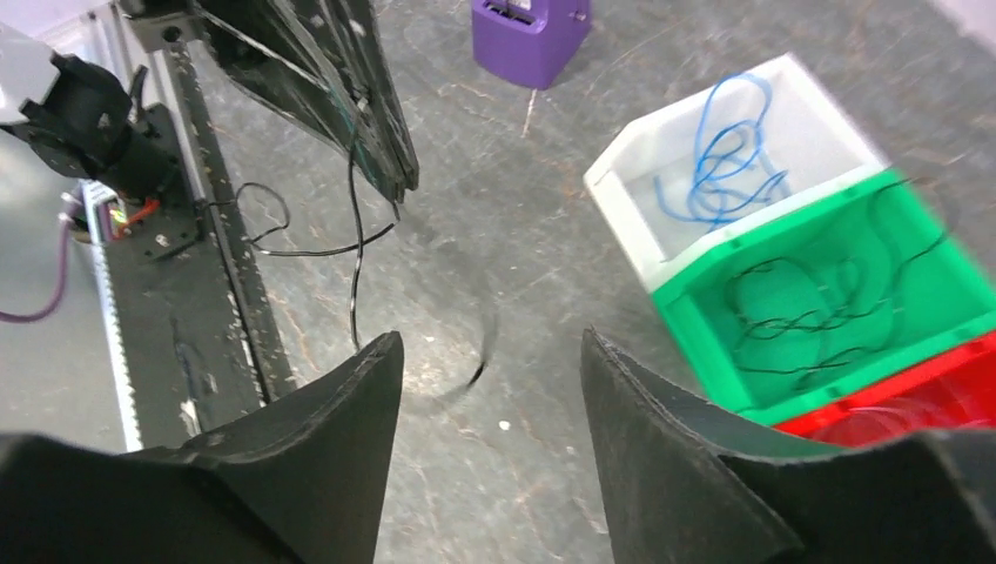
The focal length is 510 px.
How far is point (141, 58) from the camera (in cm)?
61.8
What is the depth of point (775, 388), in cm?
38.5
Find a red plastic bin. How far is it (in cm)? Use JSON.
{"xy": [939, 396], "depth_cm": 35.2}
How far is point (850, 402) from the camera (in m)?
0.308
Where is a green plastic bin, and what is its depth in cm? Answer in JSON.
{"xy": [807, 310], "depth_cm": 40.3}
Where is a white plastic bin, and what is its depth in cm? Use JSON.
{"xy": [818, 147], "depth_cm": 39.8}
